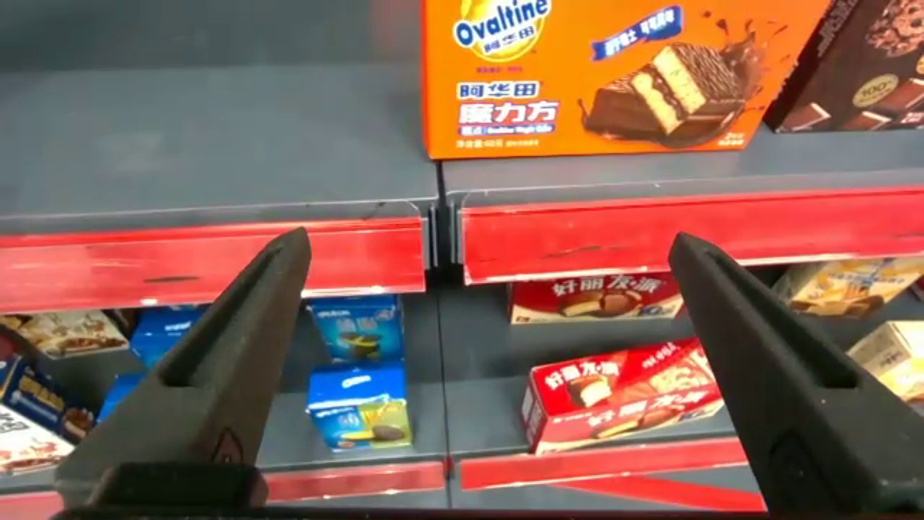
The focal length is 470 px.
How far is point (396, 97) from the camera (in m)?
0.285
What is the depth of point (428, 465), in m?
0.495
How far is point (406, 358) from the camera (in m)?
0.557
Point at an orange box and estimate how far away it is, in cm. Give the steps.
Pixel: (588, 77)
Endpoints: (425, 79), (784, 79)
Span in the image = 784 - 425 = 359 px
Actual span ≈ 17.1 cm
Depth = focal length * actual span / span in the image = 470 * 17.1 / 359 = 22.4 cm
